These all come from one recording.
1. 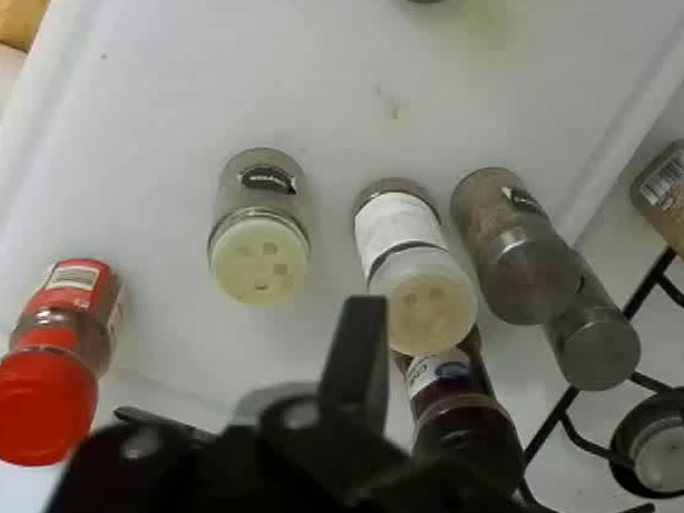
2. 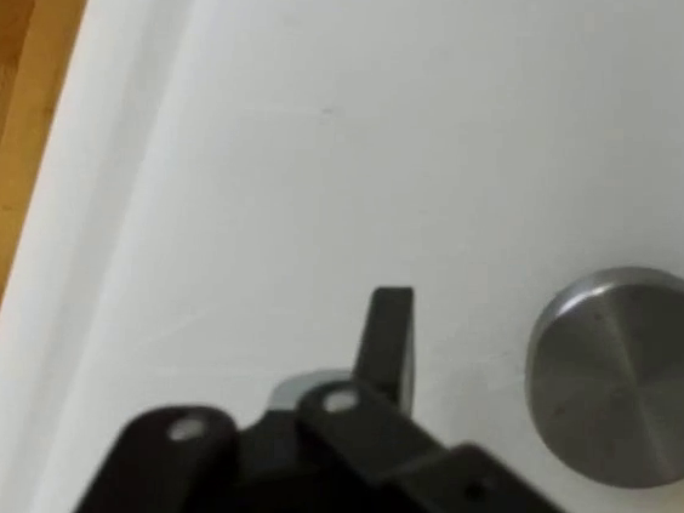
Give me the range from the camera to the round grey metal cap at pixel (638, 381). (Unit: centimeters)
17.3
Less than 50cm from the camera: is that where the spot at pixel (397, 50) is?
yes
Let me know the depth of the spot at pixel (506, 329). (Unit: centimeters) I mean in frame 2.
19.0
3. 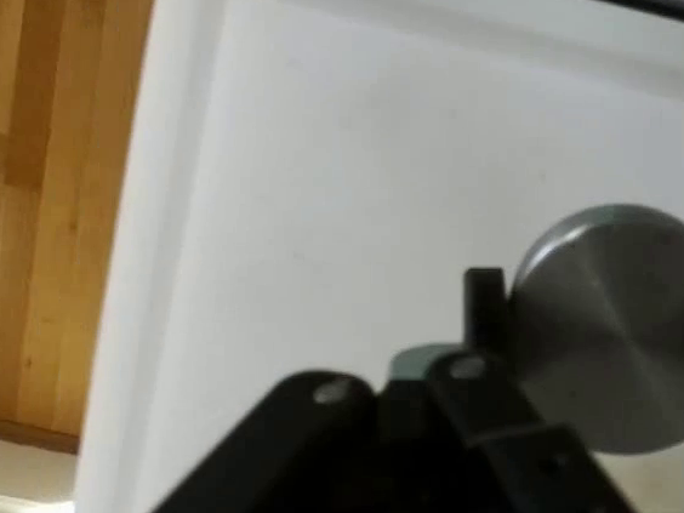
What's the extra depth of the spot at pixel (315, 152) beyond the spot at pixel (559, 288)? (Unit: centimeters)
11.1
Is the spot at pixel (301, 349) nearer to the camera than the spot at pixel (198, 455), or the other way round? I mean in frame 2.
spot at pixel (198, 455)
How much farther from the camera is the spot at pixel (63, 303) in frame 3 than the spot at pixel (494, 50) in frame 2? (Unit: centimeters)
121.2
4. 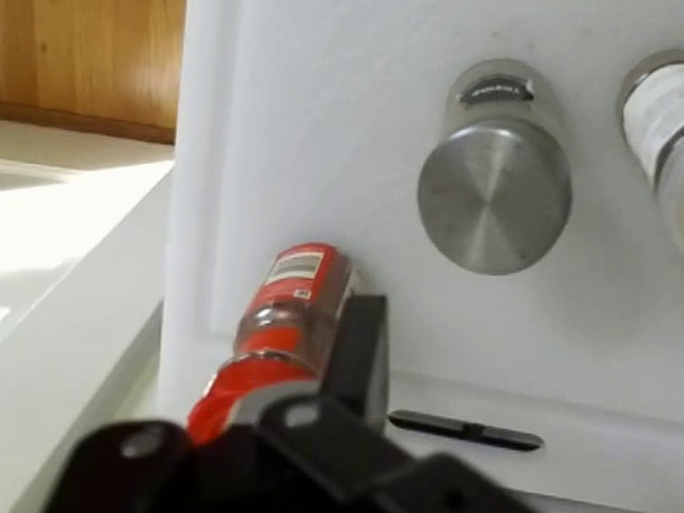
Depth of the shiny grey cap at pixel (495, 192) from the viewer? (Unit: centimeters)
24.9
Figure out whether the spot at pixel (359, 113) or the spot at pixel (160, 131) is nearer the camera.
spot at pixel (359, 113)
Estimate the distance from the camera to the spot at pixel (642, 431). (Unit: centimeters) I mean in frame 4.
39.9
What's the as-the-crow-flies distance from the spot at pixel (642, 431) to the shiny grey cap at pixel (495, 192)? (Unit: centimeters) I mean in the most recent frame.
20.3
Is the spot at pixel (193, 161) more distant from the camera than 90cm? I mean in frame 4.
no
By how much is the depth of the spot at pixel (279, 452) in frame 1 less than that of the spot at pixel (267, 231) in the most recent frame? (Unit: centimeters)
27.0
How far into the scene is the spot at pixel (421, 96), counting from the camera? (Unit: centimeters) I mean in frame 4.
34.1
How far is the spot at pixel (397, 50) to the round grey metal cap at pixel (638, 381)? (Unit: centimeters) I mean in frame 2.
8.3
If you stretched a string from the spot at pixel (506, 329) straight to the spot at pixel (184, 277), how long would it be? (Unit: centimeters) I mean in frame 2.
7.1
